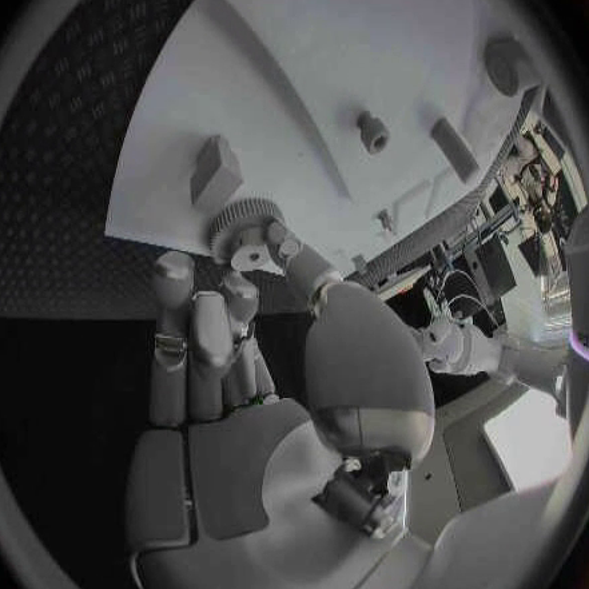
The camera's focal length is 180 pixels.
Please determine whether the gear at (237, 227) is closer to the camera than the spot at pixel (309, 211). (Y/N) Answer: Y
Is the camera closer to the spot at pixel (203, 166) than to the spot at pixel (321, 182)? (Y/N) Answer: Y
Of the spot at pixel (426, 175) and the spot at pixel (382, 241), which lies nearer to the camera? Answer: the spot at pixel (426, 175)
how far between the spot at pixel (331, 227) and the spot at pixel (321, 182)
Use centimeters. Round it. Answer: 7 centimeters
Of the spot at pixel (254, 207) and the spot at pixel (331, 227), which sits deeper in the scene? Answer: the spot at pixel (331, 227)
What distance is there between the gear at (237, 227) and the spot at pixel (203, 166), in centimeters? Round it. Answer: 5 centimeters
